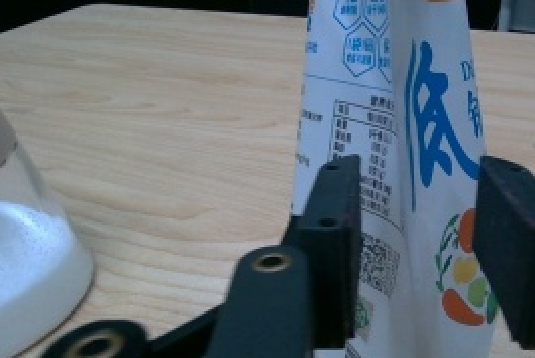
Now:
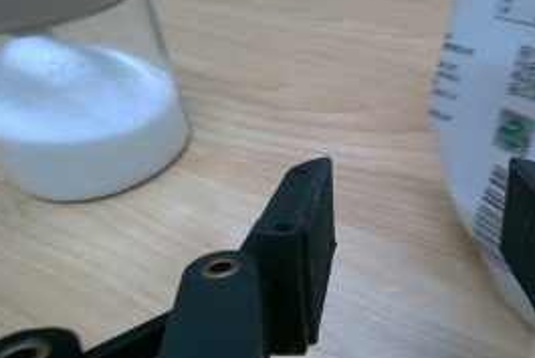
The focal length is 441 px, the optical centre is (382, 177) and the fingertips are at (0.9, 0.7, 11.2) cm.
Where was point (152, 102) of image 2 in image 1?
[44, 259]
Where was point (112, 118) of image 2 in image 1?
out of view
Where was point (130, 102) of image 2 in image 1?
[17, 267]
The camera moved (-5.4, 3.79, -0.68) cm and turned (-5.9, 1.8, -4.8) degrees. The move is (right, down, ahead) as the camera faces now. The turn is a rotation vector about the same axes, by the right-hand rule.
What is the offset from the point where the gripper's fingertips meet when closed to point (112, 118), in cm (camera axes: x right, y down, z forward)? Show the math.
In image 1: out of view, so can't triangulate
Estimated depth ~ 16.8 cm
Right of the camera = (x - centre x) * depth / focal length = (112 - 382) * 16.8 / 441 = -10.3 cm
Down from the camera = (y - centre y) * depth / focal length = (118 - 177) * 16.8 / 441 = -2.2 cm
Offset = (right, down, depth) - fingertips = (-10.3, -2.2, 16.8) - (0.9, 0.7, 11.2) = (-11.2, -2.9, 5.6) cm
Between the fingers? no
